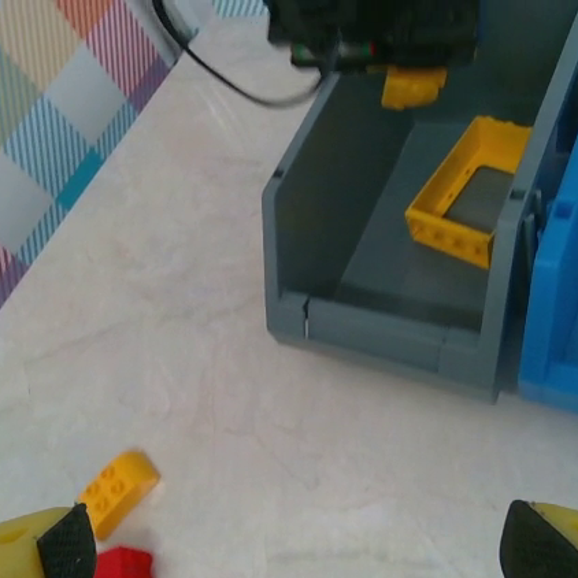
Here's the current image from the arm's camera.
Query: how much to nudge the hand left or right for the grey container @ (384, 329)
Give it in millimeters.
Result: 54 millimetres to the right.
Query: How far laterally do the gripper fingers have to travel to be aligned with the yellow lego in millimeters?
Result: 126 millimetres to the left.
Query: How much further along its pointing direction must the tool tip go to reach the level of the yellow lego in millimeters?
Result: 227 millimetres.
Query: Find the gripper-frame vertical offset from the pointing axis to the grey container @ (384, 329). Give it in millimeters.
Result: 67 millimetres down.
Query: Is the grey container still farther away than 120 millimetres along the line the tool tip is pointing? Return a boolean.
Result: True
